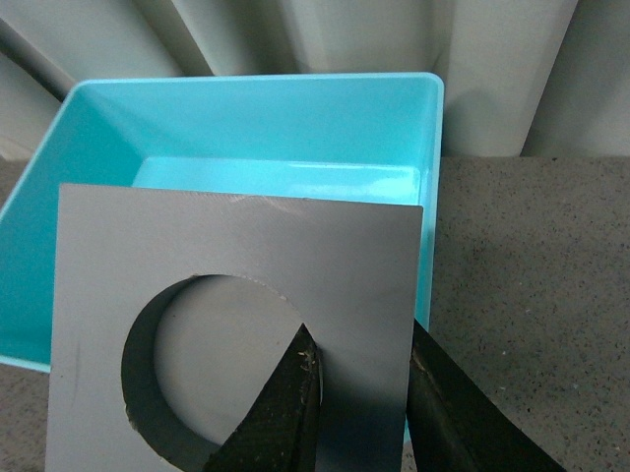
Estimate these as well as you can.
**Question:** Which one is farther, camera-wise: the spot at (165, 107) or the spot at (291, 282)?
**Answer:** spot at (165, 107)

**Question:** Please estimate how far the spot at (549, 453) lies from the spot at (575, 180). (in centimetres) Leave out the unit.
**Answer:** 21.5

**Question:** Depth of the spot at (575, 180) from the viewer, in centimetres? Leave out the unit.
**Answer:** 32.8

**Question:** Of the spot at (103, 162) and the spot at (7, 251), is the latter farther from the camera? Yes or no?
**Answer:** no

